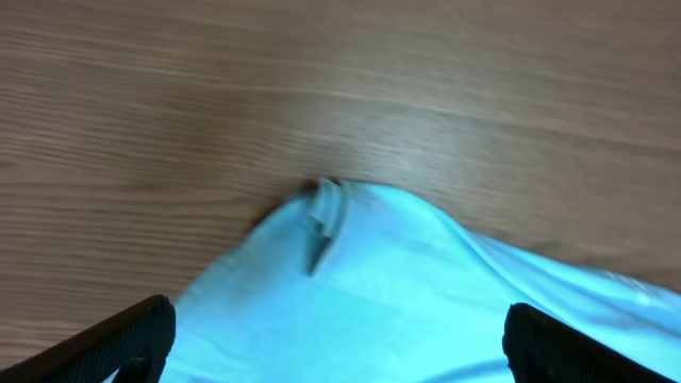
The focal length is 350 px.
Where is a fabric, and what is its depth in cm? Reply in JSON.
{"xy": [360, 294], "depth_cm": 28.8}
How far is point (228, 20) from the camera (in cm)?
25.6
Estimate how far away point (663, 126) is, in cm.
29.7
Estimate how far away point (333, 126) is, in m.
0.271
